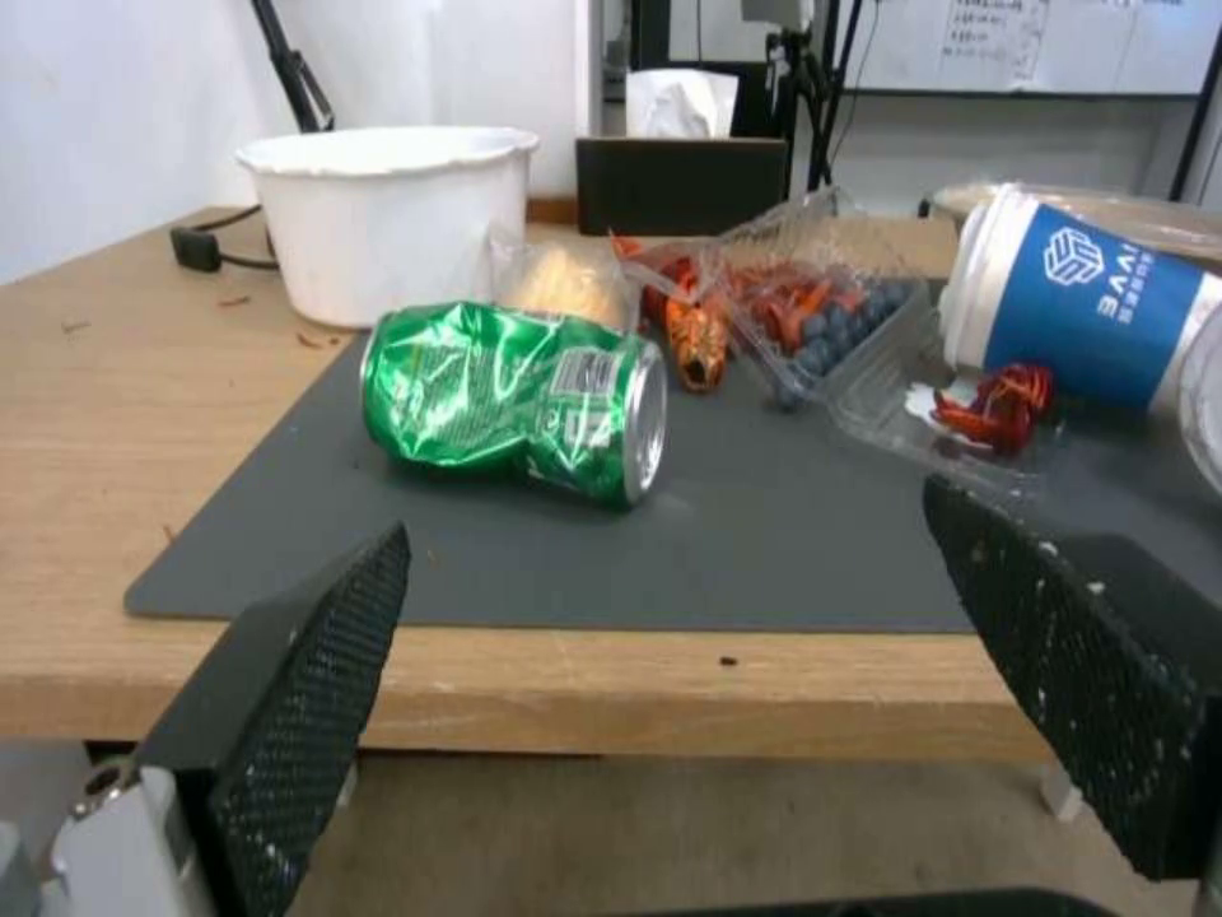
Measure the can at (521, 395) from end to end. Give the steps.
True span ≈ 14.5 cm
Edges: (361, 363), (664, 425)
Span in pixels = √((664 - 361)² + (425 - 363)²) = 309 px
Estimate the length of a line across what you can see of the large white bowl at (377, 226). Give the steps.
True span ≈ 18.1 cm
Edges: (272, 234), (523, 216)
Span in pixels = √((523 - 272)² + (234 - 216)²) = 252 px
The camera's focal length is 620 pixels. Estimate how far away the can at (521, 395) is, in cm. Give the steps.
Distance from the camera = focal length × true span / span in pixels = 620 × 14.5 / 309 = 29.1 cm
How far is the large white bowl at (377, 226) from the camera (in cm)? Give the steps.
Distance from the camera = focal length × true span / span in pixels = 620 × 18.1 / 252 = 44.5 cm
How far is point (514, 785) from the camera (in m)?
1.111
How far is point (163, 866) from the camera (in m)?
0.060
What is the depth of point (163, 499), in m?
0.296
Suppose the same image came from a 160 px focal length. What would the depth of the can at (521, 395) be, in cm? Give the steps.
Distance from the camera = focal length × true span / span in pixels = 160 × 14.5 / 309 = 7.5 cm
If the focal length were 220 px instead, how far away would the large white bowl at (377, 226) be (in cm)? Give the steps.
Distance from the camera = focal length × true span / span in pixels = 220 × 18.1 / 252 = 15.8 cm
